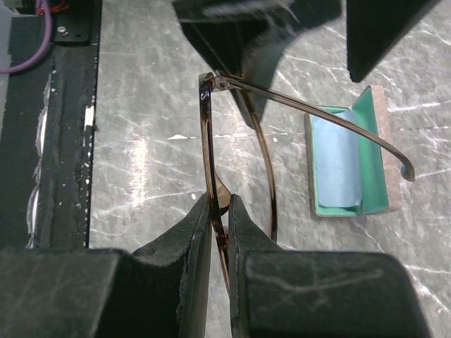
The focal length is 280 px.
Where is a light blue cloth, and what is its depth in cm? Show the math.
Position in the image: (335, 148)
Opposite edges: (315, 162), (358, 160)
Size in pixels = √((358 - 315)² + (162 - 160)²) = 43 px
Real size ≈ 5.9 cm
Depth = focal length · real size / size in pixels = 280 · 5.9 / 43 = 38.4 cm
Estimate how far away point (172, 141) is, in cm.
39.1
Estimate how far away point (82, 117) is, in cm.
38.8
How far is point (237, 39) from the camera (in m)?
0.13
